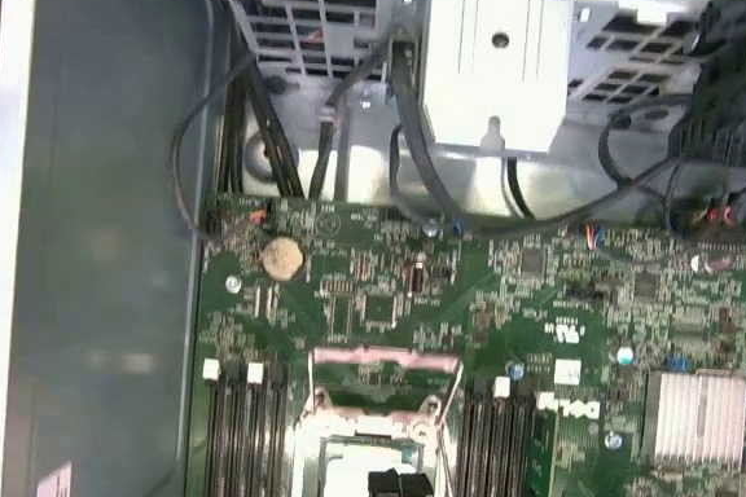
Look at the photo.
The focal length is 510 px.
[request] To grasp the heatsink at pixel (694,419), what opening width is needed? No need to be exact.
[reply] 5 cm
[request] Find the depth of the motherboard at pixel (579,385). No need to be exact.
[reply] 26 cm
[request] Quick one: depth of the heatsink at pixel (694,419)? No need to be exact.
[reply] 25 cm
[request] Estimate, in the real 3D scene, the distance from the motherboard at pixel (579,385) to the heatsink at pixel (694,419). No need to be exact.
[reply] 6 cm
